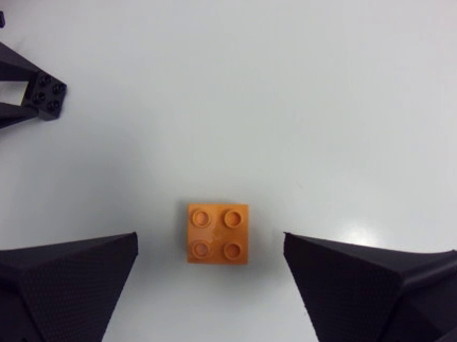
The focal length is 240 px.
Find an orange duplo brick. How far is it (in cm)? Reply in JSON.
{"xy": [217, 220], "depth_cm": 12.2}
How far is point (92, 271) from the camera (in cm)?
6.9
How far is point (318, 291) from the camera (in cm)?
7.8
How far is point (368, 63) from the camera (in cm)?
15.1
